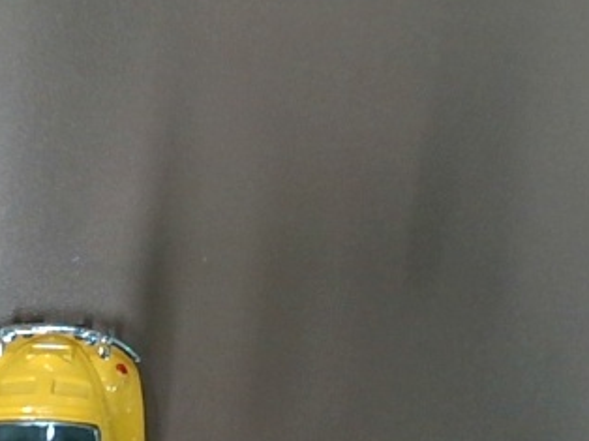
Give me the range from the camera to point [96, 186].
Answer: ~6.9 in.
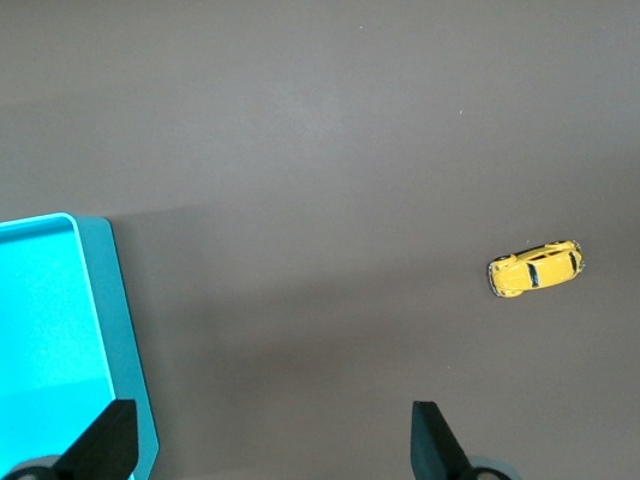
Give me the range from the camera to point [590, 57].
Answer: ~21.4 in.
